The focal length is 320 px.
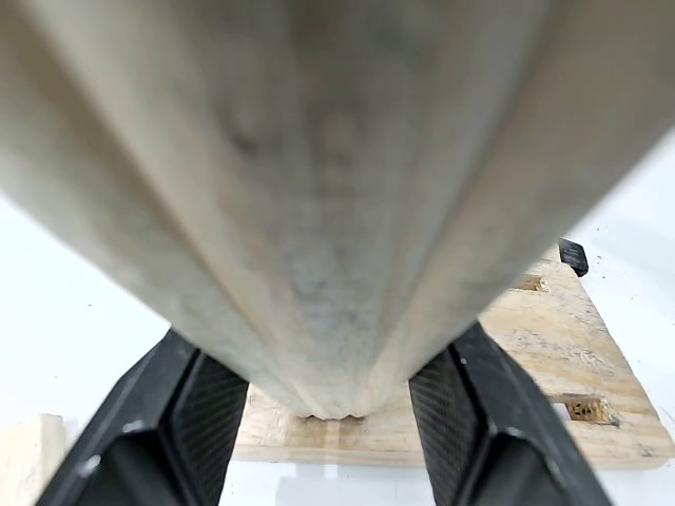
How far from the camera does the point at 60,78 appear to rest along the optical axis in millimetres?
28

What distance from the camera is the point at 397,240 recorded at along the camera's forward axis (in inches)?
1.58

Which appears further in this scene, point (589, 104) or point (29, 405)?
point (29, 405)

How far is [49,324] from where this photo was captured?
186mm

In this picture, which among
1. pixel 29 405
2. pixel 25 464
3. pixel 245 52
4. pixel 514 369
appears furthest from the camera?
pixel 29 405

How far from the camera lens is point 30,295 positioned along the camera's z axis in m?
0.194

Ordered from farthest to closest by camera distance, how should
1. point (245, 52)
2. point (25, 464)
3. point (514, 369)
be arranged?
point (25, 464) > point (514, 369) > point (245, 52)

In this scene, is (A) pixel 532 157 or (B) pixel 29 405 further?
(B) pixel 29 405

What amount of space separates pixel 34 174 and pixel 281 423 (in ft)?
0.334

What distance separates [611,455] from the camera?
112 mm

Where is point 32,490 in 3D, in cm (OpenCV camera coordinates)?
(-10.8, 7.8, 10.9)

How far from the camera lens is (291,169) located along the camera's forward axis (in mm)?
32

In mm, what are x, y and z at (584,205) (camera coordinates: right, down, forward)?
(30, -8, 39)

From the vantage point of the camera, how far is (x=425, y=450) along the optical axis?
0.074 metres

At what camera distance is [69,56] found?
2.7cm

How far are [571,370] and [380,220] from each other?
0.137m

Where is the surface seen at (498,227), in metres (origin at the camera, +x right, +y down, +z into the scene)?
(0.020, -0.005, 0.039)

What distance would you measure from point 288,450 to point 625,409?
129 mm

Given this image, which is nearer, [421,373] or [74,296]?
[421,373]

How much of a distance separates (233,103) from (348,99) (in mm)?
10

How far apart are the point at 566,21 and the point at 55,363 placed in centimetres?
23.9

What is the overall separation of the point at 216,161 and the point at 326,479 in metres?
0.132

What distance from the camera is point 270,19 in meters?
0.026
